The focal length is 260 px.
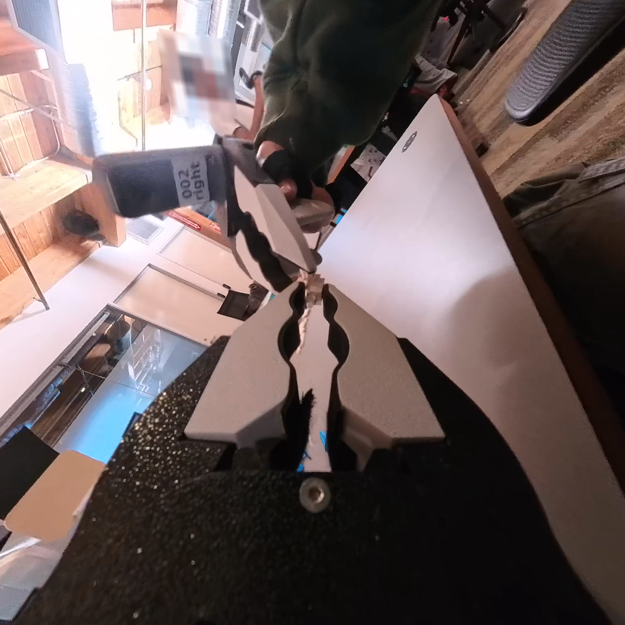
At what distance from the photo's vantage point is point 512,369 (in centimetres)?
13.2

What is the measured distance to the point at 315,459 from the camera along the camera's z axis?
10.21 inches

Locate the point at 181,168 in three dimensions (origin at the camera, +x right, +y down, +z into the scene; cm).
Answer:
(-10.7, -11.7, 21.3)

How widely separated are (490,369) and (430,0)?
26.7cm

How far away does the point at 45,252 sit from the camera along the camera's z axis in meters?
3.66

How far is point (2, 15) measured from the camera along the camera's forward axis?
6.836 ft

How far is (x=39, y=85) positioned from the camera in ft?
8.53

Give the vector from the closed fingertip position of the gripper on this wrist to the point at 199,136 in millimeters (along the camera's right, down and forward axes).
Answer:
(-1947, -2998, 4347)

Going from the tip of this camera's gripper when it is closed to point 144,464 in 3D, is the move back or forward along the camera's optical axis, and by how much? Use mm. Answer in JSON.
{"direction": "back", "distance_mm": 94}

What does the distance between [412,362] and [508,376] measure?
0.273 ft

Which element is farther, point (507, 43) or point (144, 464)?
point (507, 43)

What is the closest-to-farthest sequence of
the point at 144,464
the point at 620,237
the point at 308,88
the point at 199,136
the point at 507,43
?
1. the point at 144,464
2. the point at 620,237
3. the point at 308,88
4. the point at 507,43
5. the point at 199,136

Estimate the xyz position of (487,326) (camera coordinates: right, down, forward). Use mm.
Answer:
(104, 8, 156)

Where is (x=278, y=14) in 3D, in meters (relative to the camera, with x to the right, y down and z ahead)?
(-0.028, -0.248, 0.218)

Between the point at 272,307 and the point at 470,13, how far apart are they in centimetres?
346.9

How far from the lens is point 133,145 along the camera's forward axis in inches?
152.88

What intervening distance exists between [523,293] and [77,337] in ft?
15.13

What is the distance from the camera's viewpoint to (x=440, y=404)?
7.1 cm

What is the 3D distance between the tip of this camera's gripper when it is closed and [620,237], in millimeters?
227

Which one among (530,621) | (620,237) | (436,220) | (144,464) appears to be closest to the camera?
(530,621)

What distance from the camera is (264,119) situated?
0.26m

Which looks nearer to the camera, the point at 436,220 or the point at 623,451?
the point at 623,451

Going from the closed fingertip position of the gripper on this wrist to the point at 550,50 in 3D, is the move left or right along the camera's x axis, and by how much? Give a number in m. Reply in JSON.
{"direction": "right", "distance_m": 0.180}

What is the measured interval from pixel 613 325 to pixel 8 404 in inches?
177.37

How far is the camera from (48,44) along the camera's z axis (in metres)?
1.79

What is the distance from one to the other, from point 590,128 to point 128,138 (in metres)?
5.03

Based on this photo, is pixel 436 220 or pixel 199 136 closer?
pixel 436 220
